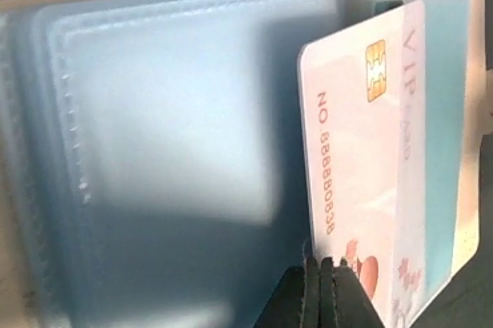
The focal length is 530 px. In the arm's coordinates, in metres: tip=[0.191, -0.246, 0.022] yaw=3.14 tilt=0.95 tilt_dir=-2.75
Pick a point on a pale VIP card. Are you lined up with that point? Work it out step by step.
Pale VIP card: pixel (360, 74)
Where the gripper would land if lowered straight down: (254, 268)
Gap right in the image ~ 0.015 m
Gap up in the image ~ 0.039 m
Image right, in the arm's axes = (cos(yaw), sin(yaw)) = (cos(3.14), sin(3.14)) = (-1.000, 0.002)
Image up, in the arm's axes = (-sin(yaw), cos(yaw)) = (-0.002, -1.000)
Move = gap right * image right + gap up * image up = 0.015 * (-1.000, 0.002) + 0.039 * (-0.002, -1.000) = (-0.015, -0.039) m
New position = tip + move = (0.191, -0.246) + (-0.015, -0.039) = (0.176, -0.285) m
Distance to move = sqrt((-0.015)**2 + (-0.039)**2) = 0.042 m
Lined up (within 0.02 m)? 0.042 >= 0.02, so no
